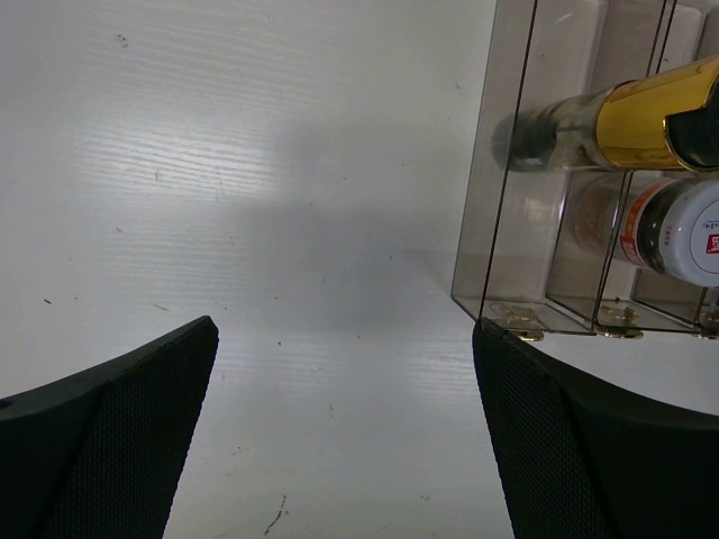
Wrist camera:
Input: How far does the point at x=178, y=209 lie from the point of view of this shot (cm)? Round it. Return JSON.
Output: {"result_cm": 29}
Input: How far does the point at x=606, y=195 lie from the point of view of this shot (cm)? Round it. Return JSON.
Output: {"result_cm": 30}
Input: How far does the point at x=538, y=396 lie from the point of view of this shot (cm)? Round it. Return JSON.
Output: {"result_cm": 9}
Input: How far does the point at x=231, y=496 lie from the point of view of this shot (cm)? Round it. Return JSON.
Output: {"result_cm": 35}
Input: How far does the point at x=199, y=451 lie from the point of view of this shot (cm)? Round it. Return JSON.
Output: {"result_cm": 33}
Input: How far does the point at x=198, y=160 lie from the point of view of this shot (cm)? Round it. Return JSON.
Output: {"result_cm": 29}
